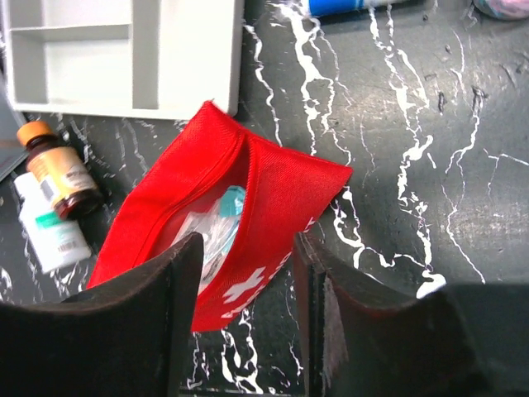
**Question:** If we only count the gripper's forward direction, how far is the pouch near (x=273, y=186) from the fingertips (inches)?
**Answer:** 1.7 in

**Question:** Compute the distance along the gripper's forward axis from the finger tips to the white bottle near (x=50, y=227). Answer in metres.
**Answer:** 0.101 m

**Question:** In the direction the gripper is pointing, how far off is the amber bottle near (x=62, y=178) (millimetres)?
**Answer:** 127 mm

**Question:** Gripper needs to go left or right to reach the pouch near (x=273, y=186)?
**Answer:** Right

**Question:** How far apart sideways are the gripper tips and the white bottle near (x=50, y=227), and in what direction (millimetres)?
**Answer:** Left 200 mm

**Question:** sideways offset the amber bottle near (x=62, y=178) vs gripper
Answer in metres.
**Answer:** Left 0.177 m

